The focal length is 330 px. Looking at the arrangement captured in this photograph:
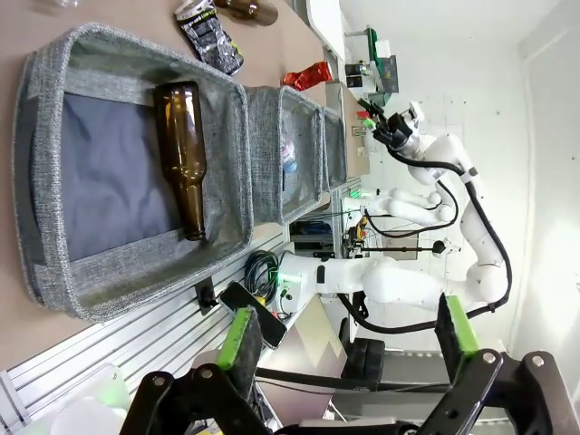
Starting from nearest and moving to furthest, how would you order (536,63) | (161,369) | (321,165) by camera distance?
(161,369), (321,165), (536,63)

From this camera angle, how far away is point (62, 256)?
0.18 metres

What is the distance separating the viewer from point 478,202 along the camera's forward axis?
2.648 ft

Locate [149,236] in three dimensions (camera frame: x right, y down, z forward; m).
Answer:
(-0.165, 0.016, 0.359)

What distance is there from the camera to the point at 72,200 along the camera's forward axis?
25.6 cm

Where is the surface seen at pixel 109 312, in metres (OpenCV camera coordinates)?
(-0.137, 0.068, 0.216)

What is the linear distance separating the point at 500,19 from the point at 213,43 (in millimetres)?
3360

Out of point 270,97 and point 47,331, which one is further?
point 270,97

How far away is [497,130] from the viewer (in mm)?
3011

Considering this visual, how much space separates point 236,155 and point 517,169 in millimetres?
3655

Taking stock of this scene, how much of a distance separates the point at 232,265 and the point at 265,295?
19.0 centimetres

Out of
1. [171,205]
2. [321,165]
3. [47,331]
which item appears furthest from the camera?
[321,165]

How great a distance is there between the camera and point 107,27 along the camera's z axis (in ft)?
0.60

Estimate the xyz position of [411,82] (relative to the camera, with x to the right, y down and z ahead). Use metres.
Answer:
(1.363, -1.565, 3.291)

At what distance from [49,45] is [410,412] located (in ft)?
11.54

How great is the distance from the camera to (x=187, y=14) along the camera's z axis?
0.36m

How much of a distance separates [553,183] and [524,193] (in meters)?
0.48

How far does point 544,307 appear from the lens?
2.65 m

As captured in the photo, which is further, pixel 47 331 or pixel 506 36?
pixel 506 36

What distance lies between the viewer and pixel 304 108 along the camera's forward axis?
26.85 inches

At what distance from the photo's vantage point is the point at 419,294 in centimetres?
89.3

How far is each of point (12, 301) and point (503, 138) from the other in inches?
154.59

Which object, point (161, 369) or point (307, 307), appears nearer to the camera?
point (161, 369)
